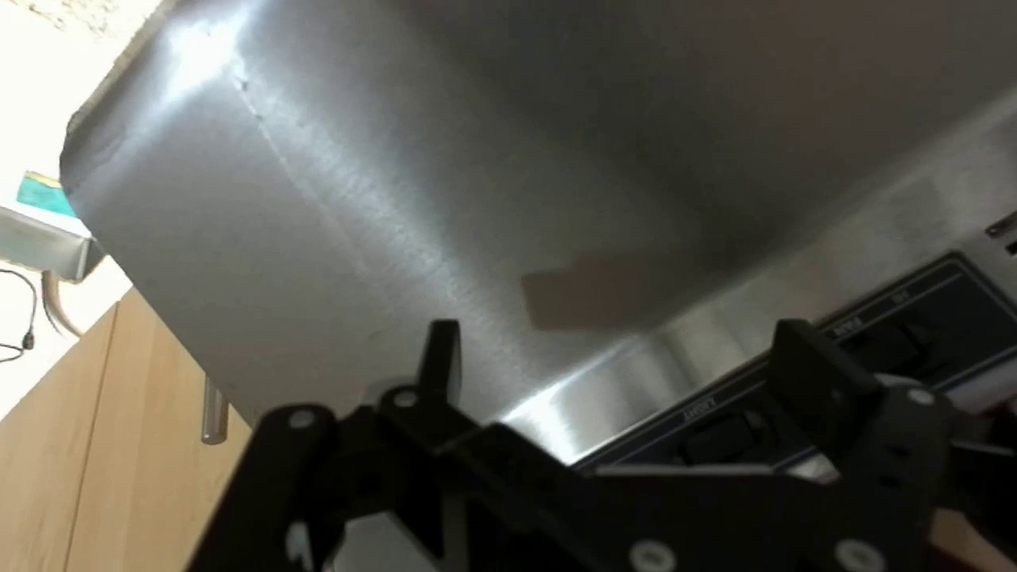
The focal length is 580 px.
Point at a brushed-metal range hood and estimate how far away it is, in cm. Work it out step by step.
Pixel: (612, 179)
Opposite edges: (92, 230), (983, 230)
Size in pixels = 983 - 92 = 891 px
True size ≈ 24.6 cm
Distance = focal length × true size / size in pixels = 580 × 24.6 / 891 = 16.0 cm
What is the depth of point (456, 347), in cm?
14.0
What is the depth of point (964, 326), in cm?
14.5
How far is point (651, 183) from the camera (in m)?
0.167
